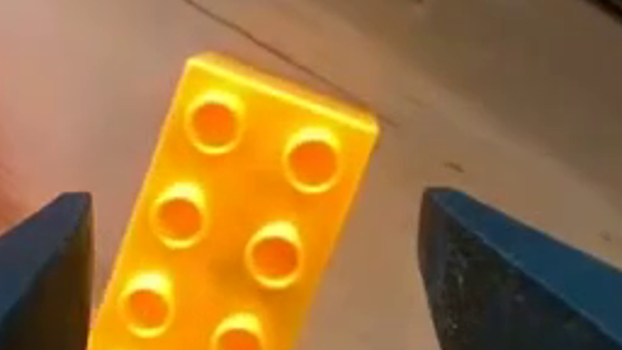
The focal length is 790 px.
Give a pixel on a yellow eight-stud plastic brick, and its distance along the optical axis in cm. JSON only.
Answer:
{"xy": [224, 253], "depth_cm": 12.9}

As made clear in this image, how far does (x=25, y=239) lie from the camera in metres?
0.086

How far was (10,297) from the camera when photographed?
0.072 m

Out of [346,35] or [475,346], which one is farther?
[346,35]

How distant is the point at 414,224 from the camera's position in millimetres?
148

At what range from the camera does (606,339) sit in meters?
0.073

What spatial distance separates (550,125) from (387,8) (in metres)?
0.034

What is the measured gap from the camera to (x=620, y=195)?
145 mm

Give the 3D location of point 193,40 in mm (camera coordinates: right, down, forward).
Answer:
(-22, -25, 142)

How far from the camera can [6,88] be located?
145mm

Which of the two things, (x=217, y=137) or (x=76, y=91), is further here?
(x=76, y=91)

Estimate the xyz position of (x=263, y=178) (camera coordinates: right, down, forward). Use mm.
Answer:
(-8, 0, 126)

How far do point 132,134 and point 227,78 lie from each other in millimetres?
33

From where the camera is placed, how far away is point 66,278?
8.7 centimetres

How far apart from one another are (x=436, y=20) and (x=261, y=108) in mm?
38

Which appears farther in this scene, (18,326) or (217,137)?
(217,137)

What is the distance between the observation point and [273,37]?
14.1cm

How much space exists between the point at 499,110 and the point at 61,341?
3.43 inches
